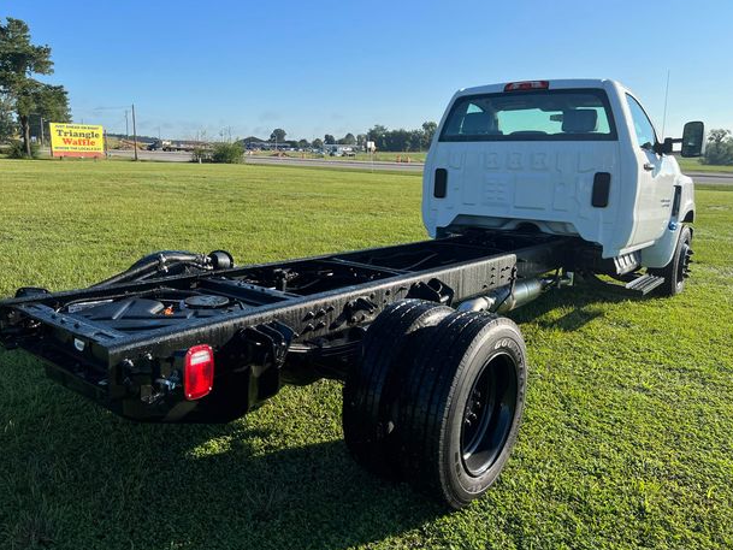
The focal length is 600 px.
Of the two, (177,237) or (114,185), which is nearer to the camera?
(177,237)

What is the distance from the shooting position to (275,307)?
108 inches

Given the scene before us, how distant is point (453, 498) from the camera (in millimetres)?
2625

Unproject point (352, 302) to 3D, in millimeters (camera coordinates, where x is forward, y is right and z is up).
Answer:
(3116, -75, -143)

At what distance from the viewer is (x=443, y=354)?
258cm

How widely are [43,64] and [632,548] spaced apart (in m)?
65.8

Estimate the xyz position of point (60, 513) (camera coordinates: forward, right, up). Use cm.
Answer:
(257, -131, -102)

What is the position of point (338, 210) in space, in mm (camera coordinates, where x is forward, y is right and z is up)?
(15067, -697, 1635)

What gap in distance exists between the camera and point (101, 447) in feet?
10.3

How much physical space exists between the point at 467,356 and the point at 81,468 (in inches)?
77.1

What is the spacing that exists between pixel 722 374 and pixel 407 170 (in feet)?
140

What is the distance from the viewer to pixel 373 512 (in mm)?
2723

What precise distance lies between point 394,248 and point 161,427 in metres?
2.42

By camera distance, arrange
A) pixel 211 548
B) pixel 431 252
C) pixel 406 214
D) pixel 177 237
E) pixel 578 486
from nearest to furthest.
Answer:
1. pixel 211 548
2. pixel 578 486
3. pixel 431 252
4. pixel 177 237
5. pixel 406 214

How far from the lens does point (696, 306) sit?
6541mm

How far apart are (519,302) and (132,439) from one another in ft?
10.2

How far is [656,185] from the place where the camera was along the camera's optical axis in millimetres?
5645

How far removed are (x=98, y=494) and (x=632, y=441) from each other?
2.86 metres

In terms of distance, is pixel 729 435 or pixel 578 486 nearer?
pixel 578 486

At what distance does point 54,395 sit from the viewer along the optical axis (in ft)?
12.1

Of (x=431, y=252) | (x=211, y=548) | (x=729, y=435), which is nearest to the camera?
(x=211, y=548)

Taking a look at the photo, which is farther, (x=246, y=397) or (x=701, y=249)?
(x=701, y=249)

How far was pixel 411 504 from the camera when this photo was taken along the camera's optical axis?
9.16 ft
